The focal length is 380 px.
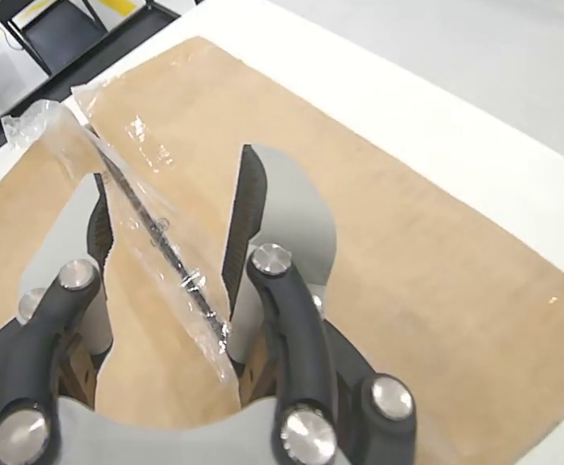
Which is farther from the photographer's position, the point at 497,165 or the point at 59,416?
the point at 497,165

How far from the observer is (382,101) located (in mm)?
423

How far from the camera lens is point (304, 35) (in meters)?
0.492

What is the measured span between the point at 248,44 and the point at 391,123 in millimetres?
233

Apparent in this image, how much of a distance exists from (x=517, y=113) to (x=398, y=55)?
0.352 m

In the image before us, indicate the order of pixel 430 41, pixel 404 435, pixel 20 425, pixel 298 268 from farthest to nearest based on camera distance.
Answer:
1. pixel 430 41
2. pixel 298 268
3. pixel 404 435
4. pixel 20 425

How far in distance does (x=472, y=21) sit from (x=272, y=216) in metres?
1.383

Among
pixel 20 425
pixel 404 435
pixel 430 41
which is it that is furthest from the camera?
pixel 430 41

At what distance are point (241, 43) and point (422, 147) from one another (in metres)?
0.283

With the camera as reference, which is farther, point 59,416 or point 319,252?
point 319,252

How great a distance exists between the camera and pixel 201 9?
57.5 centimetres

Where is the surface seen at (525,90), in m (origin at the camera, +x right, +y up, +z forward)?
(0.610, 0.349, 1.073)

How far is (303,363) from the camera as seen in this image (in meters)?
0.073

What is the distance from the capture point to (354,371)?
0.272ft

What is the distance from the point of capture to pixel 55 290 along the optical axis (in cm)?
7.5

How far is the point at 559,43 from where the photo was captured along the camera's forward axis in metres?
1.115

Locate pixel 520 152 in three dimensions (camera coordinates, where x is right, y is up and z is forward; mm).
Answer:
(201, 66, 373)

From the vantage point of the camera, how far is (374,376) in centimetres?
8.1

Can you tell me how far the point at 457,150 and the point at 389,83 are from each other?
0.338 ft

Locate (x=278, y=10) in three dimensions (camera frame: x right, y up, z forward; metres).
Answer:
(0.000, 0.309, 0.529)

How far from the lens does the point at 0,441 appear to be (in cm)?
5.1

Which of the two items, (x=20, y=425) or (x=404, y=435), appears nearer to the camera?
(x=20, y=425)
